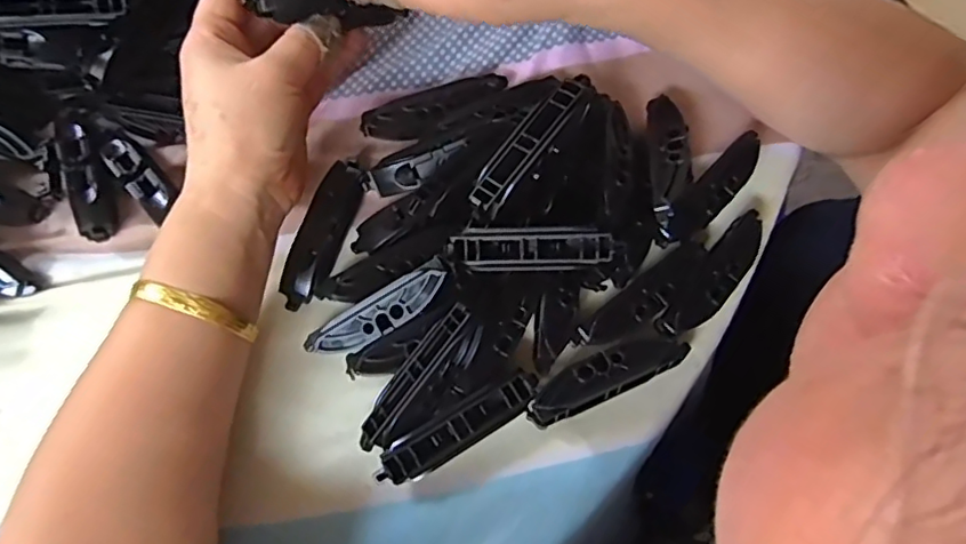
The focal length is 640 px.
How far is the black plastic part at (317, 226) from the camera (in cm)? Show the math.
Edges: (353, 161), (288, 310)
True size ≈ 8.2 cm
Apparent size = √((353 - 288)² + (310 - 161)²) = 163 px
Distance from the camera = focal length × true size / apparent size = 640 × 8.2 / 163 = 32.2 cm
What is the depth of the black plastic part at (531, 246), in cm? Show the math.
Edges: (448, 249), (614, 249)
True size ≈ 7.6 cm
Apparent size = 614 - 448 = 166 px
Distance from the camera = focal length × true size / apparent size = 640 × 7.6 / 166 = 29.3 cm
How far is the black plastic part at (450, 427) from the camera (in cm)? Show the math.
Edges: (376, 479), (537, 379)
True size ≈ 8.5 cm
Apparent size = √((537 - 376)² + (479 - 379)²) = 190 px
Distance from the camera = focal length × true size / apparent size = 640 × 8.5 / 190 = 28.6 cm
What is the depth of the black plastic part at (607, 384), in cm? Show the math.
Edges: (527, 417), (686, 343)
True size ≈ 8.1 cm
Apparent size = √((686 - 527)² + (417 - 343)²) = 175 px
Distance from the camera = focal length × true size / apparent size = 640 × 8.1 / 175 = 29.6 cm
